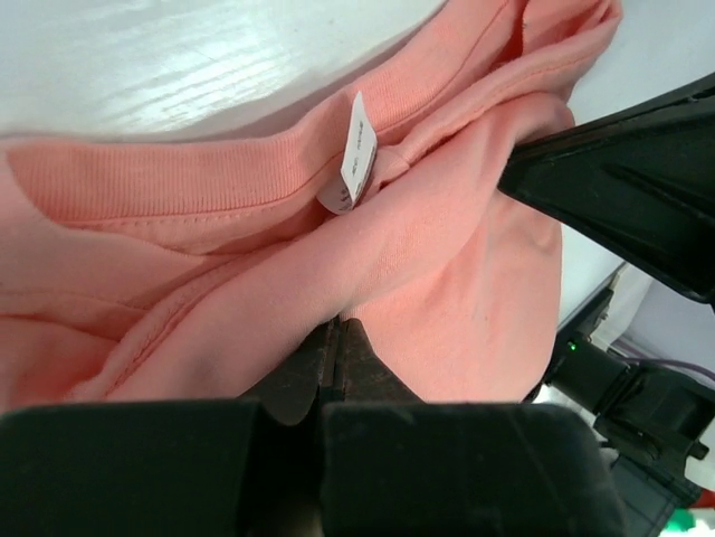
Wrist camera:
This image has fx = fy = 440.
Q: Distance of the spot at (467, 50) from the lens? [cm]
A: 13.8 centimeters
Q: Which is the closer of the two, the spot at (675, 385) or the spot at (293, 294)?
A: the spot at (293, 294)
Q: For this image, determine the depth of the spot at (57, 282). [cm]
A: 9.2 centimeters
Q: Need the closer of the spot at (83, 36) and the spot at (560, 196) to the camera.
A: the spot at (83, 36)
